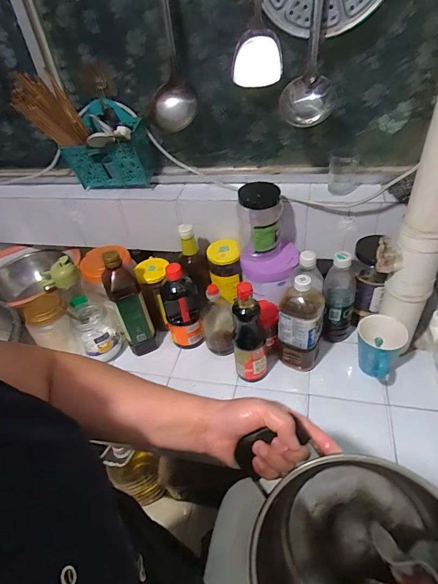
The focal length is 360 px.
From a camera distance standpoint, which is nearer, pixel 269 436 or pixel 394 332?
pixel 269 436

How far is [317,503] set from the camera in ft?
1.48

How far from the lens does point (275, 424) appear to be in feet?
1.18

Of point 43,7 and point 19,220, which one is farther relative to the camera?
point 19,220

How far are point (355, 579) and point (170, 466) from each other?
2.302 ft

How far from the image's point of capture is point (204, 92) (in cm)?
76.2

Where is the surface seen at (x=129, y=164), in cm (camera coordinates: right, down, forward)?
(-20.6, -29.3, 81.7)

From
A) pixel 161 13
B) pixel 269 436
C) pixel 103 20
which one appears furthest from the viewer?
pixel 103 20

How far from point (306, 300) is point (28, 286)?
0.81 m

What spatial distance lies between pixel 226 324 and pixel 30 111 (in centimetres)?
62.8

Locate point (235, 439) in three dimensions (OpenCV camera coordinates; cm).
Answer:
(1.7, 15.5, 37.5)

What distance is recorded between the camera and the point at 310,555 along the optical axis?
44.6 cm

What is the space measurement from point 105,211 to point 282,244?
0.44 metres

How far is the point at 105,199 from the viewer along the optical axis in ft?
2.84

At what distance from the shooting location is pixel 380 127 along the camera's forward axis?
71.8 centimetres

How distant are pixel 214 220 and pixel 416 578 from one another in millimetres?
707

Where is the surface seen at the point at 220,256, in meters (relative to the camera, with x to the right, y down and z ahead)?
(0.004, -0.081, 0.815)

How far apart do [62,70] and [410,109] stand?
727 mm

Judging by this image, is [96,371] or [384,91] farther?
[384,91]

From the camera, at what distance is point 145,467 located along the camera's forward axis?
124.5 centimetres

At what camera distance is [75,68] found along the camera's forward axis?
776 millimetres

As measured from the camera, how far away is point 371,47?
0.63 meters

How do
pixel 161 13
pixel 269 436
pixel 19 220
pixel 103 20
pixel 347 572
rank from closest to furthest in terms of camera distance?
pixel 269 436 → pixel 347 572 → pixel 161 13 → pixel 103 20 → pixel 19 220
